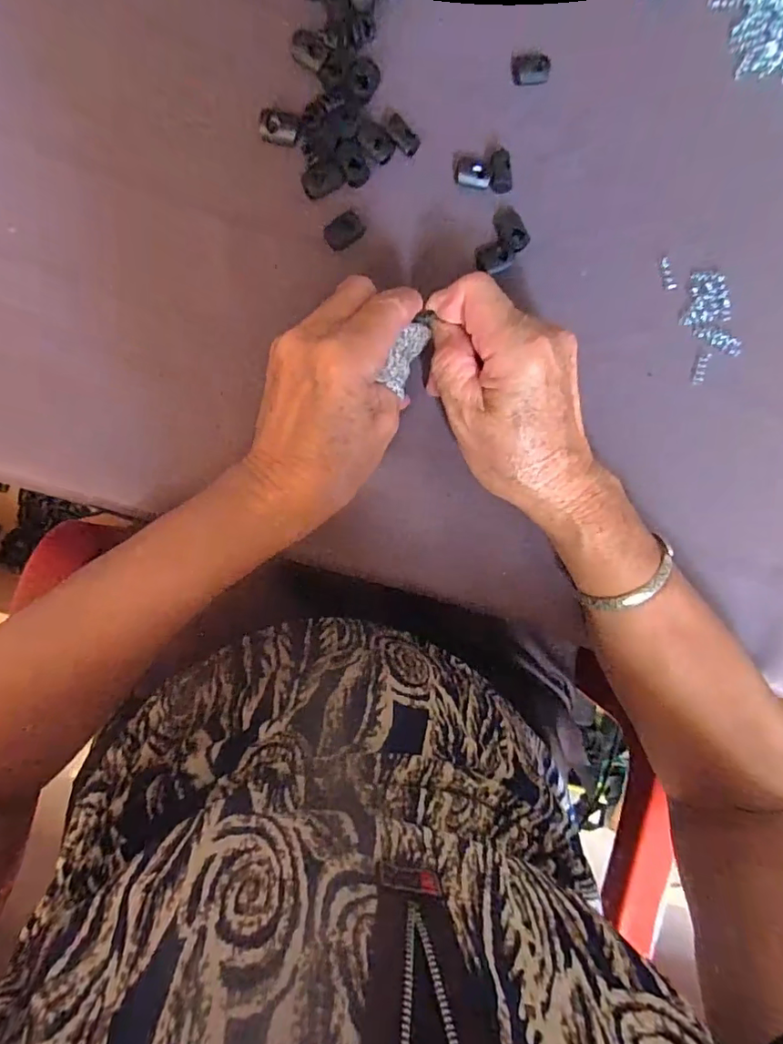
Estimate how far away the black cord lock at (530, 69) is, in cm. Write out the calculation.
Edge pixels: (510, 69), (551, 69)
Actual size ≈ 2.4 cm
Apparent size = 551 - 510 = 41 px
Focal length ≈ 520 px
Depth = focal length * actual size / apparent size = 520 * 2.4 / 41 = 30.4 cm
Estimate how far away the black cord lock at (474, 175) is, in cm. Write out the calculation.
Edge pixels: (453, 176), (490, 177)
Actual size ≈ 2.1 cm
Apparent size = sqrt((490 - 453)^2 + (177 - 176)^2) = 37 px
Depth = focal length * actual size / apparent size = 520 * 2.1 / 37 = 29.5 cm
